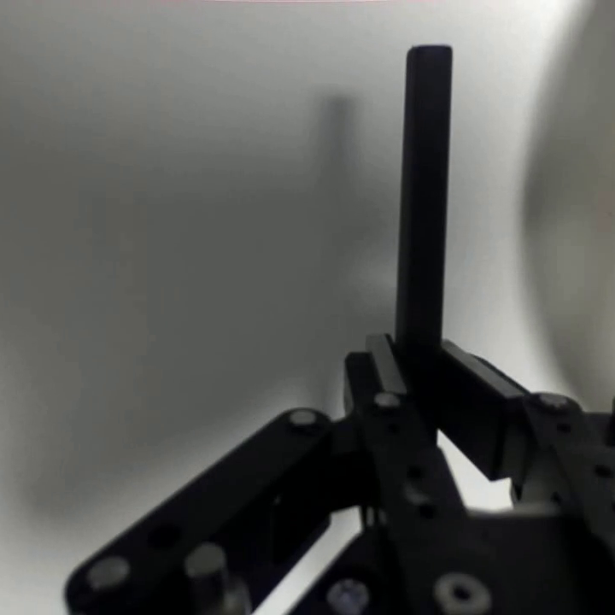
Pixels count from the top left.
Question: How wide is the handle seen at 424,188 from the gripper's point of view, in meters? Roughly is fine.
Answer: 0.01 m

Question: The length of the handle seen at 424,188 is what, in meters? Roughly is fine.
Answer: 0.07 m

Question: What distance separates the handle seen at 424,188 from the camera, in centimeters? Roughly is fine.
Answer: 14 cm

